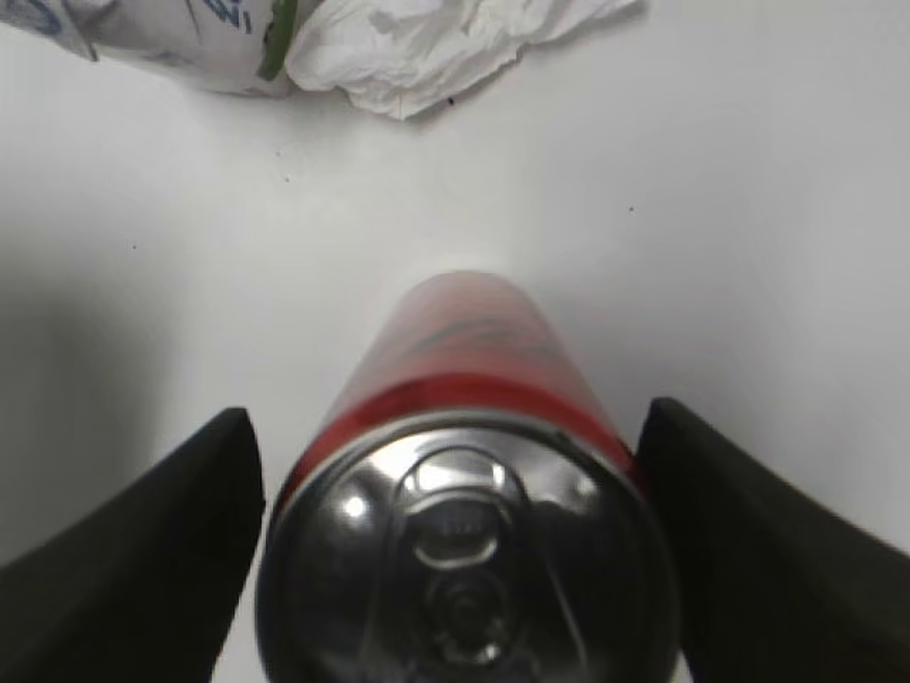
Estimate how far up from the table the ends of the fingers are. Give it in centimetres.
11.0

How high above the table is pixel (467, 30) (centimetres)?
2.0

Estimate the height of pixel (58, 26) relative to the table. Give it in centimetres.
9.4

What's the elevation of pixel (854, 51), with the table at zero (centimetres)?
0.0

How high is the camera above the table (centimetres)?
22.6

